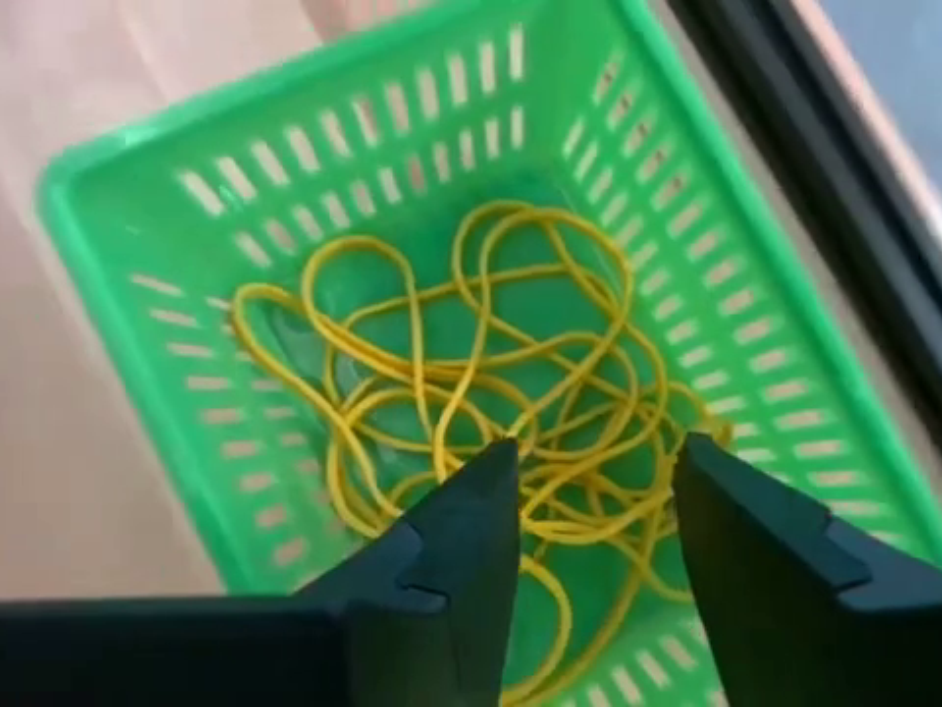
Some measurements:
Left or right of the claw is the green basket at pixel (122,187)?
left

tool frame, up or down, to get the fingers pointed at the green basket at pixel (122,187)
up

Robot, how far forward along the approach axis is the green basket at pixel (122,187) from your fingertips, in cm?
about 1.6 cm

